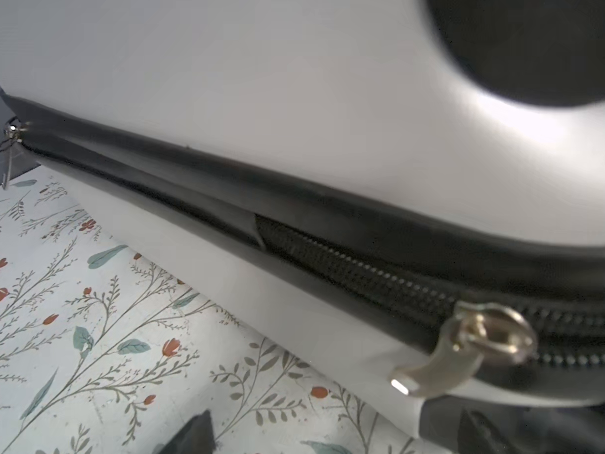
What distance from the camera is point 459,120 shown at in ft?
0.179

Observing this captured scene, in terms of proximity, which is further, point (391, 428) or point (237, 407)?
point (237, 407)

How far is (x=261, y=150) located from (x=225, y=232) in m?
0.047

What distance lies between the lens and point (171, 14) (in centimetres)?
8.3

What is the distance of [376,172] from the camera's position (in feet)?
0.226

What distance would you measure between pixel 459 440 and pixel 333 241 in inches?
2.46

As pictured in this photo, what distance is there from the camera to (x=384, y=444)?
0.156m

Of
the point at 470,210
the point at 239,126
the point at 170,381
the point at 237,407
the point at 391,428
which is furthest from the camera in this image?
the point at 170,381

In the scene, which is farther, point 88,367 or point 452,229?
point 88,367

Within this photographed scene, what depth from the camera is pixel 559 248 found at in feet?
0.183

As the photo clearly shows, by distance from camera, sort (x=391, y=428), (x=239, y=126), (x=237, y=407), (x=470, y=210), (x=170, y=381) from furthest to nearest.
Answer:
(x=170, y=381) > (x=237, y=407) > (x=391, y=428) > (x=239, y=126) > (x=470, y=210)

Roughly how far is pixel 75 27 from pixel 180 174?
54 millimetres

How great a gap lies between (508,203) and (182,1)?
0.260ft

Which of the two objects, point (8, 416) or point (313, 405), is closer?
point (313, 405)

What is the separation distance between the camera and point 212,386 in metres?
0.196

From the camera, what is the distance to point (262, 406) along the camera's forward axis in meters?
0.182

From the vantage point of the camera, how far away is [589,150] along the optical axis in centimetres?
4.9

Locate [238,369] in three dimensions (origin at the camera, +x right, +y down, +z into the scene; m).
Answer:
(-0.037, 0.080, 0.200)

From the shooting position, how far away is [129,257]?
288 mm

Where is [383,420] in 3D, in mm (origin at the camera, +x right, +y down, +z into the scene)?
(42, 94, 164)

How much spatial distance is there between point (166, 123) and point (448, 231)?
0.292ft

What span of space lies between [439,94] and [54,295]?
0.313 metres

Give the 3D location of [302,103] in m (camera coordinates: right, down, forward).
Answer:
(0.000, -0.024, 0.071)
